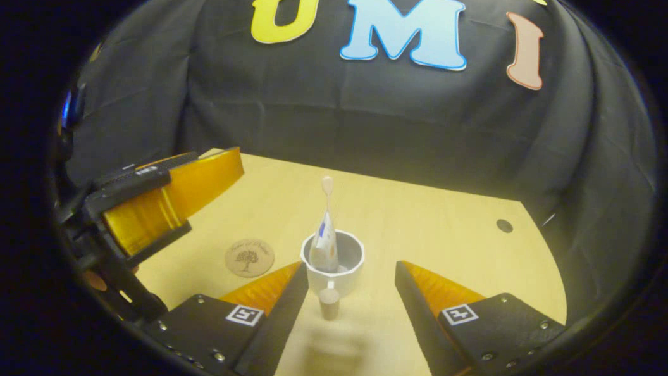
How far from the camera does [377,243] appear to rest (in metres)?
0.332

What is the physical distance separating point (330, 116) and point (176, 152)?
2.453 feet

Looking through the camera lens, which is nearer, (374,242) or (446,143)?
(374,242)

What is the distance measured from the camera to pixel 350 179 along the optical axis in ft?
1.707

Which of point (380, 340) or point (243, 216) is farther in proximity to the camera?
point (243, 216)

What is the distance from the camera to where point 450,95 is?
429 millimetres

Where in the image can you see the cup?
(329,304)

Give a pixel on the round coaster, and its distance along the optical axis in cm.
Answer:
[249, 257], 28.6 cm

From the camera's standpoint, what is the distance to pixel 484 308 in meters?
0.059

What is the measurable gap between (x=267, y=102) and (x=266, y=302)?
69.4cm

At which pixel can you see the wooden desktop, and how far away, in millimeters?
(443, 229), 364 millimeters

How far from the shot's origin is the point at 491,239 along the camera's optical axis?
0.331 m

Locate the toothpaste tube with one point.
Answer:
[324, 247]

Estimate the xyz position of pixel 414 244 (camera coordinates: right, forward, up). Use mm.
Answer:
(138, 332, -110)

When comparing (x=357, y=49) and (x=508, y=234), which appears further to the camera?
(x=357, y=49)

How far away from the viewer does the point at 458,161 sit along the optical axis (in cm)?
51.5

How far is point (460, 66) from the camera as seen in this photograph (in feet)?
1.217

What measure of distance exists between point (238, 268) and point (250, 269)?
0.019 metres

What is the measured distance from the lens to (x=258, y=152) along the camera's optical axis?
2.460ft

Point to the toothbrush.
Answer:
(327,189)

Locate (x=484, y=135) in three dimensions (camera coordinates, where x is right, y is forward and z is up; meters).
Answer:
(0.407, 0.445, 0.169)

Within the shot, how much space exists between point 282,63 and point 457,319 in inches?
28.89
